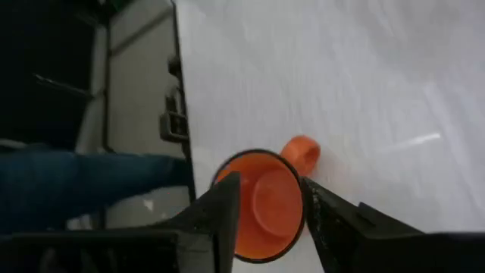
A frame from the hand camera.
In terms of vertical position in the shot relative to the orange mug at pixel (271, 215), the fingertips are further up.
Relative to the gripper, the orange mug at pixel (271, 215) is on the right.
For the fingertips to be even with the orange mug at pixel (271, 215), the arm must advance 17 cm.
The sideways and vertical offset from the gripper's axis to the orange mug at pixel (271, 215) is 3 cm right and 15 cm down.
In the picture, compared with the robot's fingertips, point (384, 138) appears higher.
